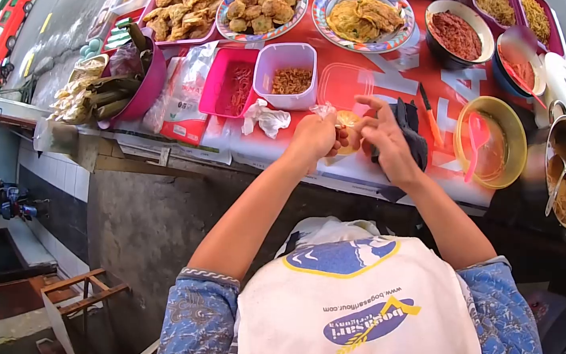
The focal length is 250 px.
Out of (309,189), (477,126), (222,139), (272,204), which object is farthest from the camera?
(309,189)

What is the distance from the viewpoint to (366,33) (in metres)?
0.418

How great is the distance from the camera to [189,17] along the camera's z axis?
0.529 meters

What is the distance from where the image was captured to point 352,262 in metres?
0.239

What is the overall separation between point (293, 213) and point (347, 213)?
0.294 metres

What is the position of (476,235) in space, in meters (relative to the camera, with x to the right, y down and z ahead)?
(0.270, 0.085, 0.259)

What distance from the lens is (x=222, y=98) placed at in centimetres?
56.9

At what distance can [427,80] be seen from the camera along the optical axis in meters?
0.458

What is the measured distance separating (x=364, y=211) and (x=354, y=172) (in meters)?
0.706

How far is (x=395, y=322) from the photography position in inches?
6.45

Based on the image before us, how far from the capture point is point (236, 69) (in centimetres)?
55.2

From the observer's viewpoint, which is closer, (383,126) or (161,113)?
(383,126)

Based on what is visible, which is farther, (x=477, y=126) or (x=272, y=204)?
(x=477, y=126)

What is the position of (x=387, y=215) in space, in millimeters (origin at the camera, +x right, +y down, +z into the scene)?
(502, 190, 1109)

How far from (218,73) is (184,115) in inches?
5.23

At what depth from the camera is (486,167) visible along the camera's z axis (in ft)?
1.388

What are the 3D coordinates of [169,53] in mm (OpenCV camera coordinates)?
(-345, -364, 609)

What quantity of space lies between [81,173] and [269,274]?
233.4 centimetres

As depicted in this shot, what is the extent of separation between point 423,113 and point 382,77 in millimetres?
121

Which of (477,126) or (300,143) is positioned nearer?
(300,143)

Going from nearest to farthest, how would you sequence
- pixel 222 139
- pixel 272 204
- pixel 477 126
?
pixel 272 204 → pixel 477 126 → pixel 222 139

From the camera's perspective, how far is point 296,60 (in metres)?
0.492

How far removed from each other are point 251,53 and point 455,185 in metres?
0.567
